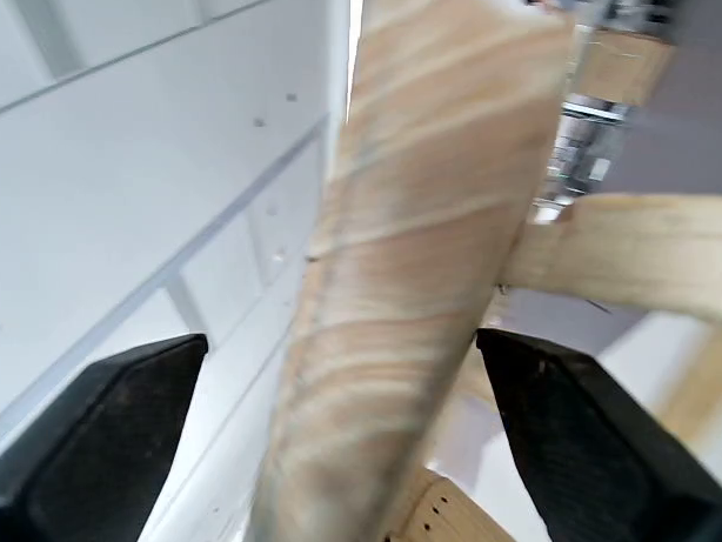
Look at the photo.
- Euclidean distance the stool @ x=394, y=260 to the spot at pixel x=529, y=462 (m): 0.05
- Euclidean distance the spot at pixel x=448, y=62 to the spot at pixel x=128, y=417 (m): 0.10
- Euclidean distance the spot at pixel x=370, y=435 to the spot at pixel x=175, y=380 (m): 0.05
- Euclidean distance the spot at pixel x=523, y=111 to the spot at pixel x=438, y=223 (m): 0.03
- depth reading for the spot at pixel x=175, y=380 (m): 0.08
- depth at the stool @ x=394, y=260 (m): 0.08
